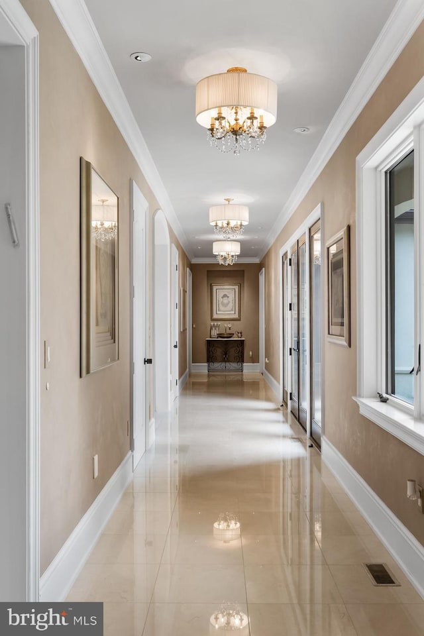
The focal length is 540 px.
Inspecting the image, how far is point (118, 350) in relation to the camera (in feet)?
12.1

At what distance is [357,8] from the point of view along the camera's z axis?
2.62 metres

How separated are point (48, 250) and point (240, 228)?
15.4 ft

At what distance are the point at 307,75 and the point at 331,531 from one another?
2.76m

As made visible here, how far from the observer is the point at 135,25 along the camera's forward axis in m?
2.78

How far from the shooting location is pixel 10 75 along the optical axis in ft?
6.41

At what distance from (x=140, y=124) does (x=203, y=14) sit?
158cm

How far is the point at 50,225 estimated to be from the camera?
228 centimetres

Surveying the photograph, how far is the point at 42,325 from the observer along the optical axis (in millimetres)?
2184

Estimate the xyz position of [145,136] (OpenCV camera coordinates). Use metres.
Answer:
(-0.55, -1.49, 4.46)

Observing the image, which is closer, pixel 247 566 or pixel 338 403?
pixel 247 566

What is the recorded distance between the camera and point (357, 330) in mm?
3668

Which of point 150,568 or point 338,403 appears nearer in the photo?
point 150,568

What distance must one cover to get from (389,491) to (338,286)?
178 centimetres

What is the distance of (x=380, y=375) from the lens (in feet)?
11.5

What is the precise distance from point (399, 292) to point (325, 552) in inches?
60.2

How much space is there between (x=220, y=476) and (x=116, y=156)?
257 centimetres

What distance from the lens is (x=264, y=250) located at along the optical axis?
11492 mm

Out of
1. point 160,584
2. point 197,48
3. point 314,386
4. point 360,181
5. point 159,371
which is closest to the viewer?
point 160,584

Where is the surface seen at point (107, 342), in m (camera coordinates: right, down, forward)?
(-0.65, 0.15, 3.36)

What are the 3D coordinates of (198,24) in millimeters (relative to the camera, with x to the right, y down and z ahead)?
(-70, -1501, 2771)

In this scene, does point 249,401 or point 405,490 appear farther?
point 249,401

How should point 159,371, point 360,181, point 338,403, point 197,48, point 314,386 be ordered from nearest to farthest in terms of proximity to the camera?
point 197,48
point 360,181
point 338,403
point 314,386
point 159,371
